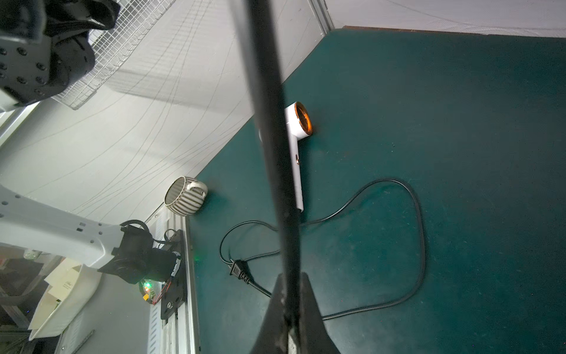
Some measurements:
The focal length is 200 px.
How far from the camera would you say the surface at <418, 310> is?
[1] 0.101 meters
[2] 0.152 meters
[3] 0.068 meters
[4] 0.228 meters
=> [4] 0.228 meters
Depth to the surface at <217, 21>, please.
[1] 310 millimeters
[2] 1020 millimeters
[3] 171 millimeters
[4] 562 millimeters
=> [4] 562 millimeters
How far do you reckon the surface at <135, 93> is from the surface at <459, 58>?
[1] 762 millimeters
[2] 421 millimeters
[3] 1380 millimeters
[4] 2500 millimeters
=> [1] 762 millimeters
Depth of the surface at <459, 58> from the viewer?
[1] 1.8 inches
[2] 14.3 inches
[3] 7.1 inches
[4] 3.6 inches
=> [2] 14.3 inches
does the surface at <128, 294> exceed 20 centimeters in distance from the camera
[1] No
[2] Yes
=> [2] Yes
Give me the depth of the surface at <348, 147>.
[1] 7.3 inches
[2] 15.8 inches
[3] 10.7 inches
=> [2] 15.8 inches
